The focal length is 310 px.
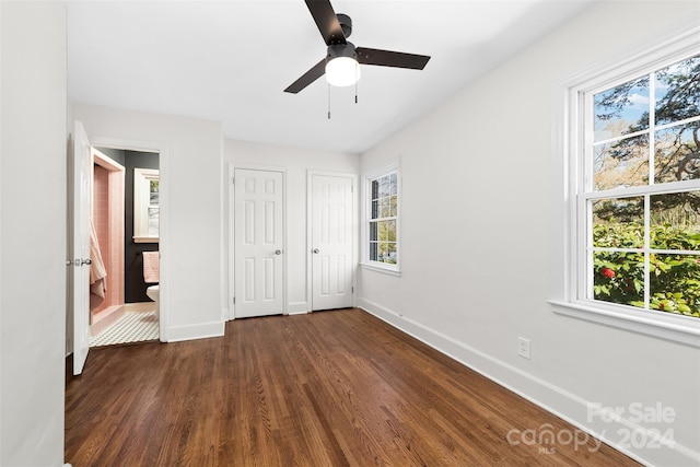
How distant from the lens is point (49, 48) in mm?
1130

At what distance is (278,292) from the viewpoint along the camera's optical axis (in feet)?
14.5

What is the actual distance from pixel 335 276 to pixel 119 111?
3.23m

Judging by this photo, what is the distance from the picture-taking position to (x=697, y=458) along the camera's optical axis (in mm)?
1398

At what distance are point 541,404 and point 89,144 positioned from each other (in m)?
4.36

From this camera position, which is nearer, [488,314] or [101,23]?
[101,23]

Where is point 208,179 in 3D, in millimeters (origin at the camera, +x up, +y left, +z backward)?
(590, 1560, -3453)

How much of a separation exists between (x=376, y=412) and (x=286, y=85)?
8.63 feet

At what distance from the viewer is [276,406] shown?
2068mm

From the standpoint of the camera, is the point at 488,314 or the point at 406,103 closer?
the point at 488,314

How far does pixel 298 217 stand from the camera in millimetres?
4516

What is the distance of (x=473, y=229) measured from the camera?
266cm

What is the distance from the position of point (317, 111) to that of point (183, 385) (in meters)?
2.73

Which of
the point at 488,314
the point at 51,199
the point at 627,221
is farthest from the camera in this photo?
the point at 488,314

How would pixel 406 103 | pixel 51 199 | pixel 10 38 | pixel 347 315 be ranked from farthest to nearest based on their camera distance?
pixel 347 315 → pixel 406 103 → pixel 51 199 → pixel 10 38

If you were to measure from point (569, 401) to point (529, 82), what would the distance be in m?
2.08

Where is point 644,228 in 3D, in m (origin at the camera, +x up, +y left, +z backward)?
(0.03, -1.57, -1.67)

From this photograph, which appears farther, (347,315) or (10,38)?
(347,315)

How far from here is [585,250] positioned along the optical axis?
192cm

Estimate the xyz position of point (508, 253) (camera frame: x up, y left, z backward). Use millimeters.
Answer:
(-147, -1177, -2334)

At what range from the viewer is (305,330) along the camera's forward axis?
3686 millimetres

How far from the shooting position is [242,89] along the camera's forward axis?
9.08 ft

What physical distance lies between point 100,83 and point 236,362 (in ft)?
8.68
